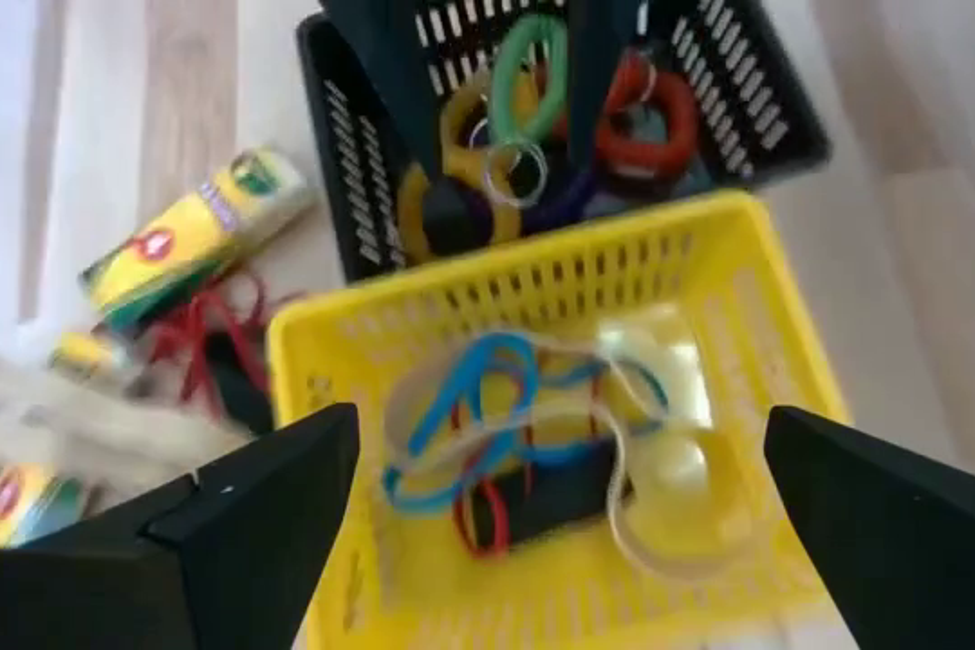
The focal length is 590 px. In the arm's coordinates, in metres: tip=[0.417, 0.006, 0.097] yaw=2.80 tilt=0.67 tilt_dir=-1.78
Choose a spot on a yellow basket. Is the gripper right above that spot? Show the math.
Yellow basket: at (687, 255)
Where the gripper would land: (570, 466)
Gap right in the image ≈ 0.040 m
Gap up in the image ≈ 0.065 m
Image right, in the arm's axes = (cos(yaw), sin(yaw)) = (cos(2.80), sin(2.80)) = (-0.942, 0.335)
Image up, in the arm's axes = (-sin(yaw), cos(yaw)) = (-0.335, -0.942)
Move = gap right * image right + gap up * image up = 0.040 * (-0.942, 0.335) + 0.065 * (-0.335, -0.942) = (-0.059, -0.048) m
New position = tip + move = (0.417, 0.006) + (-0.059, -0.048) = (0.358, -0.042) m
Length of the move = sqrt((-0.059)^2 + (-0.048)^2) = 0.076 m
Lined up (within 0.02 m)? 0.076 >= 0.02, so no
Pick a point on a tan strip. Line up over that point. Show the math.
Tan strip: at (190, 100)
Where the gripper would land: (570, 466)
Gap right in the image ≈ -0.173 m
Gap up in the image ≈ 0.170 m
Image right, in the arm's axes = (cos(yaw), sin(yaw)) = (cos(2.80), sin(2.80)) = (-0.942, 0.335)
Image up, in the arm's axes = (-sin(yaw), cos(yaw)) = (-0.335, -0.942)
Move = gap right * image right + gap up * image up = -0.173 * (-0.942, 0.335) + 0.170 * (-0.335, -0.942) = (0.106, -0.218) m
New position = tip + move = (0.417, 0.006) + (0.106, -0.218) = (0.523, -0.212) m
Length of the move = sqrt(0.106^2 + (-0.218)^2) = 0.242 m
Lined up before moving (within 0.02 m)? 0.242 >= 0.02, so no
